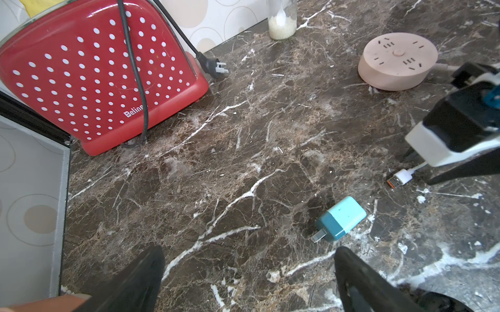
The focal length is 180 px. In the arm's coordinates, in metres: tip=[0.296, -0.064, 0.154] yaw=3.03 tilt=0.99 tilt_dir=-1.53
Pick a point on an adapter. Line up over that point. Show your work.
Adapter: at (341, 219)
Spot straight below the gripper: (274, 256)
Error right in the image ≈ 0.078 m
Error up in the image ≈ 0.032 m
Image right, in the arm's axes = (cos(yaw), sin(yaw)) = (cos(3.03), sin(3.03)) = (-0.994, 0.111)
Image up, in the arm's axes = (-sin(yaw), cos(yaw)) = (-0.111, -0.994)
Move = error right × image right + error up × image up = 0.078 × (-0.994, 0.111) + 0.032 × (-0.111, -0.994) = (-0.081, -0.023) m
Target = tip + move = (0.296, -0.064) + (-0.081, -0.023) = (0.215, -0.087) m
Distance to move = √((-0.081)² + (-0.023)²) = 0.084 m
Lined up before the move (within 0.02 m)? 0.084 ≥ 0.02, so no
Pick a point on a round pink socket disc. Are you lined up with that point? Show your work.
Round pink socket disc: at (397, 61)
Spot straight below the gripper: (274, 256)
Error right in the image ≈ 0.215 m
Error up in the image ≈ 0.253 m
Image right, in the arm's axes = (cos(yaw), sin(yaw)) = (cos(3.03), sin(3.03)) = (-0.994, 0.111)
Image up, in the arm's axes = (-sin(yaw), cos(yaw)) = (-0.111, -0.994)
Move = error right × image right + error up × image up = 0.215 × (-0.994, 0.111) + 0.253 × (-0.111, -0.994) = (-0.242, -0.228) m
Target = tip + move = (0.296, -0.064) + (-0.242, -0.228) = (0.054, -0.292) m
Distance to move = √((-0.242)² + (-0.228)²) = 0.332 m
Lined up (within 0.02 m)? 0.332 ≥ 0.02, so no
